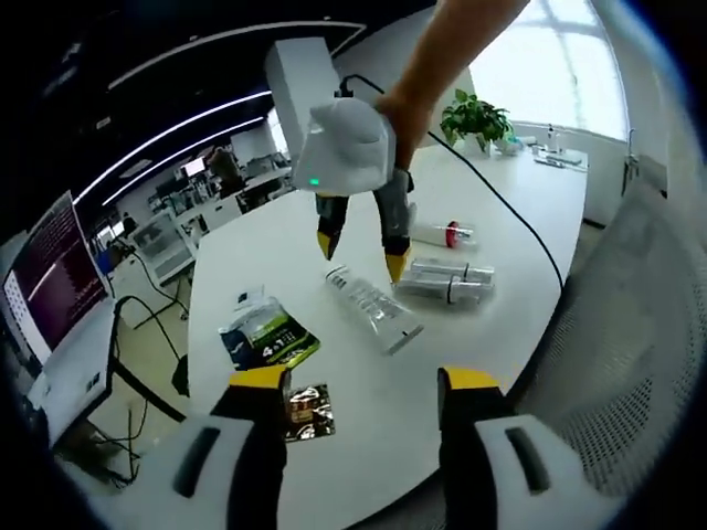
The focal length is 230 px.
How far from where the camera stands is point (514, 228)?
0.39m

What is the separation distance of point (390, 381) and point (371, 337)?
6.7 cm

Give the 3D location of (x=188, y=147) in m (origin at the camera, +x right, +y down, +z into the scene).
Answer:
(-3.708, -2.587, 3.611)

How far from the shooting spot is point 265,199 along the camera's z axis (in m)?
2.65

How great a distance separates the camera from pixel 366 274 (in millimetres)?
381

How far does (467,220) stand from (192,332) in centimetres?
60.4

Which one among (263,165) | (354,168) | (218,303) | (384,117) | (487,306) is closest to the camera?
(354,168)

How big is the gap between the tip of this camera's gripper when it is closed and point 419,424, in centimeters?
12.0

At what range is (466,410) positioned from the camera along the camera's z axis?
0.07 m

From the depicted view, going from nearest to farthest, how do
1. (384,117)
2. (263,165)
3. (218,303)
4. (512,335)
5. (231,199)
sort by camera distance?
(384,117), (512,335), (218,303), (231,199), (263,165)

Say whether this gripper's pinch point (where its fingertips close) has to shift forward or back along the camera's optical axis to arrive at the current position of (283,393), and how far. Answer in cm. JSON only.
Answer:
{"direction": "back", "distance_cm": 4.0}

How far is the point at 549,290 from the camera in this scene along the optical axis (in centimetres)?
24.3

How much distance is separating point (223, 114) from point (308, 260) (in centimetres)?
542.6

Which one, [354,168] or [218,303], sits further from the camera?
[218,303]

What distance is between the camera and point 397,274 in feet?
0.85

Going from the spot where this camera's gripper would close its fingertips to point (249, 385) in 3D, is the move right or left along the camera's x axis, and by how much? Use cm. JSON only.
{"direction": "left", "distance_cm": 4.5}

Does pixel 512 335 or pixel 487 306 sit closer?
pixel 512 335

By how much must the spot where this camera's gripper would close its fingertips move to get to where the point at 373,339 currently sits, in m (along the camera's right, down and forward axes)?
(0.022, 0.038, 0.145)

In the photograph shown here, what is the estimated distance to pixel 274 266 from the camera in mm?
483

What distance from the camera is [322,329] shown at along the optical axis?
0.991 ft

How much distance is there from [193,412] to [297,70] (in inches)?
130.94

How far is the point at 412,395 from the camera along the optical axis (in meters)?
0.20

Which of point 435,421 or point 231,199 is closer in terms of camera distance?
point 435,421

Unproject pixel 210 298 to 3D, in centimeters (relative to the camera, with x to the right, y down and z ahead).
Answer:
(-32.5, 7.4, 43.8)

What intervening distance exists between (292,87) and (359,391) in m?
3.17

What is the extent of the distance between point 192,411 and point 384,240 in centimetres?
33.9

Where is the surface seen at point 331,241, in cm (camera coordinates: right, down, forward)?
(-3.1, -3.0, 28.6)
